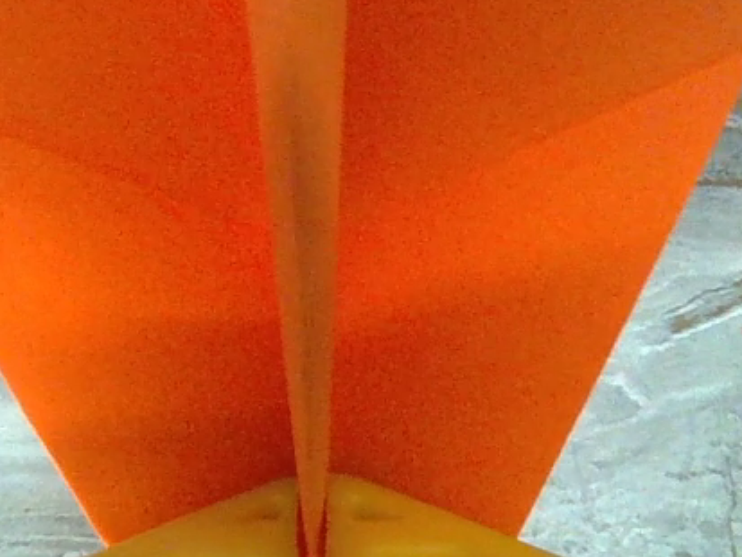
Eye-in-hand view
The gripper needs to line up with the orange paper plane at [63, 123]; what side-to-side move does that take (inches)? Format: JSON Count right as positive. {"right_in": -1.1}
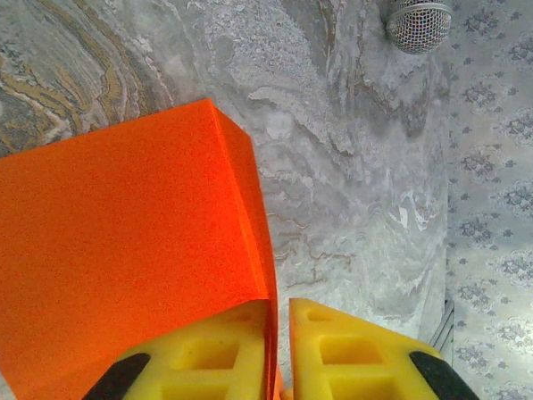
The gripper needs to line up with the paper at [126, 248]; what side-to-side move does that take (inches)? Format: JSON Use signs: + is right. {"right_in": -1.8}
